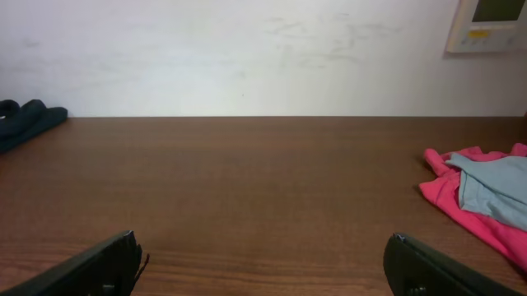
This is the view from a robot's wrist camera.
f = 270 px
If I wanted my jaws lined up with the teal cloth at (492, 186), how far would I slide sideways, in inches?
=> Roughly 12.0 inches right for the teal cloth at (492, 186).
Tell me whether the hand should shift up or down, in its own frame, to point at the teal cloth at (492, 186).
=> For pointing at the teal cloth at (492, 186), the required vertical shift in the gripper frame is down.
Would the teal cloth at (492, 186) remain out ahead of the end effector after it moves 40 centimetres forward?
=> No.
